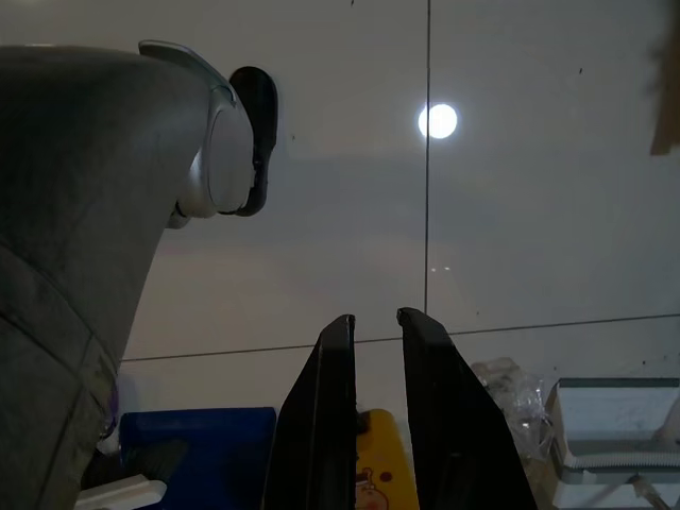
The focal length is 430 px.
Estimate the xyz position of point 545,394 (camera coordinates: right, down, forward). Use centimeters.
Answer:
(34.4, 24.2, 71.8)

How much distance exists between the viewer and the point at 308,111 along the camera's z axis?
1.897 ft

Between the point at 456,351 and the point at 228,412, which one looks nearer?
the point at 456,351

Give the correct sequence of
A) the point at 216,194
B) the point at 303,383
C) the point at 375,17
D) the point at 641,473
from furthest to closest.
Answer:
the point at 641,473 > the point at 375,17 > the point at 216,194 > the point at 303,383

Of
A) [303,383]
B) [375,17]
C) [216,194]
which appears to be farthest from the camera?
[375,17]

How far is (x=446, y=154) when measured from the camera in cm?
60.6

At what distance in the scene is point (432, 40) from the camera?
556 millimetres

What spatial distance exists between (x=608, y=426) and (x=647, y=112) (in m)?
0.514

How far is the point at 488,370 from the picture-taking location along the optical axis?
0.698m

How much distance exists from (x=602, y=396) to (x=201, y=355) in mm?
664

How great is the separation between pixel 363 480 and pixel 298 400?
0.585m

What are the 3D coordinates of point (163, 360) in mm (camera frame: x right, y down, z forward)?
(-278, 174, 675)

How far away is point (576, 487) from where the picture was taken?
2.208 feet

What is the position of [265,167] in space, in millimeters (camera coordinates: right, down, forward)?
(-99, -109, 570)

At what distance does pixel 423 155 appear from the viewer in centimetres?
60.5

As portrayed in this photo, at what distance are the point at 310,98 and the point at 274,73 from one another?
0.182 ft

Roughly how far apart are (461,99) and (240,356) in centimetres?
50.2

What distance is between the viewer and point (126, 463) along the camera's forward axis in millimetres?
673

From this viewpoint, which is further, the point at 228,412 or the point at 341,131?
the point at 228,412

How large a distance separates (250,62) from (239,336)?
39.6 cm

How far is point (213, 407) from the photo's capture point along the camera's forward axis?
0.707 meters

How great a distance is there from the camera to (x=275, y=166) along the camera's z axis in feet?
1.968

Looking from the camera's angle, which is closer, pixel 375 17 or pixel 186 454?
pixel 375 17
